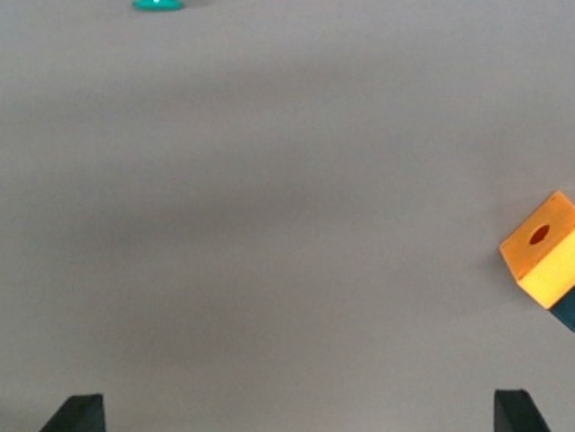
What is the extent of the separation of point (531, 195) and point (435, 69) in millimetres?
136

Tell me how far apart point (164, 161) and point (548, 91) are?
0.325 metres

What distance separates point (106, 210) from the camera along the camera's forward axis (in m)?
0.592

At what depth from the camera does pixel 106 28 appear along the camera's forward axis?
53.7cm

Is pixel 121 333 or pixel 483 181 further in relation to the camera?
pixel 121 333

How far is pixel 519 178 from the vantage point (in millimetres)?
541

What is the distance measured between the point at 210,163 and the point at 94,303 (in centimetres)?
17.5

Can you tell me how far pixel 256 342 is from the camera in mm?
621

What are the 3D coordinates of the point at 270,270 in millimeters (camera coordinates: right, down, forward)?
(-14, 47, 595)

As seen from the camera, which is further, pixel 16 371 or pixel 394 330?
pixel 16 371

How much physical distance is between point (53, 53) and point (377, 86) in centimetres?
26.7

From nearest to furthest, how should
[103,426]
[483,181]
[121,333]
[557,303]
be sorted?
1. [103,426]
2. [557,303]
3. [483,181]
4. [121,333]

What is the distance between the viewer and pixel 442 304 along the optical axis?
23.17 inches

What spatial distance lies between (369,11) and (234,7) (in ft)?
0.352

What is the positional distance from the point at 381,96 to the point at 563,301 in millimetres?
215

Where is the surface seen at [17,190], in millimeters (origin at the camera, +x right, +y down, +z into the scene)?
(-233, -23, 593)

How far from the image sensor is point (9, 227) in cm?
60.7

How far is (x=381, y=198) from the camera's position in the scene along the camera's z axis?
561 millimetres

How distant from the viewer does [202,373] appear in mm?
638

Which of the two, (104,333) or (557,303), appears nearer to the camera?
(557,303)

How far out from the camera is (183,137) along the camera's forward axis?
22.11 inches

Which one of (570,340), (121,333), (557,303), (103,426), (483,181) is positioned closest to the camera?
(103,426)

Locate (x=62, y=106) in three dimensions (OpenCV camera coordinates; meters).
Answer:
(-0.187, -0.092, 0.563)
